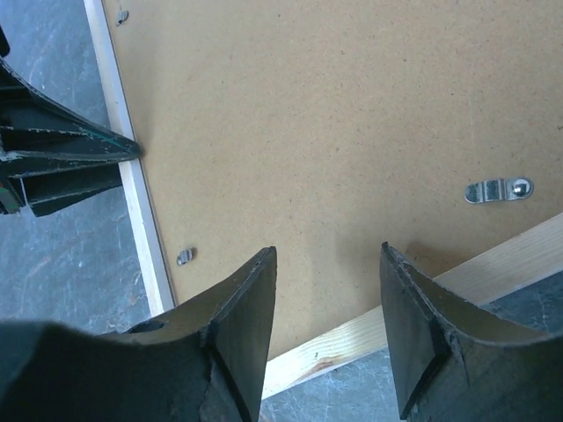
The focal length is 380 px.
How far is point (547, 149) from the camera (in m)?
0.13
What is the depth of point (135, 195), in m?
0.28
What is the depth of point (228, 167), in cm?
23.0
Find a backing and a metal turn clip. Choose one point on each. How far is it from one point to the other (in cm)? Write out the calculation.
Backing: at (357, 105), depth ≈ 17.8 cm
Metal turn clip: at (498, 189), depth ≈ 13.8 cm
Gap in the image plane ≈ 6.4 cm
Depth gap = 17.8 - 13.8 = 4.0 cm
Straight-line distance = √(gap in the image plane² + depth gap²) = √(6.4² + 4.0²) = 7.5 cm
